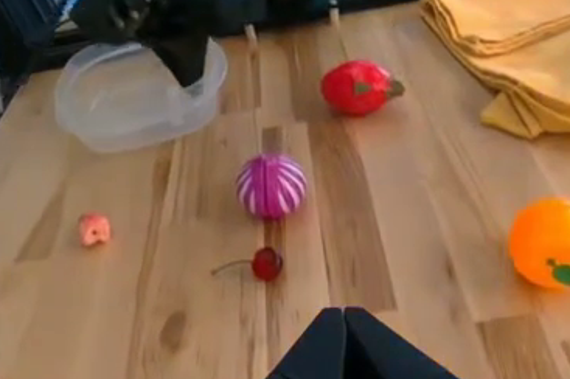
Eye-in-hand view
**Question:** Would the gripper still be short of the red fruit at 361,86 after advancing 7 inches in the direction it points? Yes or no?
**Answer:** yes

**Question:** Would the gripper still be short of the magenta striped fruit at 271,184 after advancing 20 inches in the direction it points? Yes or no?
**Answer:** no

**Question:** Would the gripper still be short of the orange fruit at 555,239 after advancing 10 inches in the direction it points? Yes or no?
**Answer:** no

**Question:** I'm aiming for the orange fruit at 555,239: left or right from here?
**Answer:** right

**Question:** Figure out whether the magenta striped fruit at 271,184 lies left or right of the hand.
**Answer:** left

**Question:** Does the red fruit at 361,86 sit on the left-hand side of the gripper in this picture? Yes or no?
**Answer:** no

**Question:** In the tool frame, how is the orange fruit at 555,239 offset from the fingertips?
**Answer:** right by 5.6 inches; down by 1.9 inches; forward by 7.4 inches

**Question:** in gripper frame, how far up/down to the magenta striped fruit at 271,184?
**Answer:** down by 1.5 inches

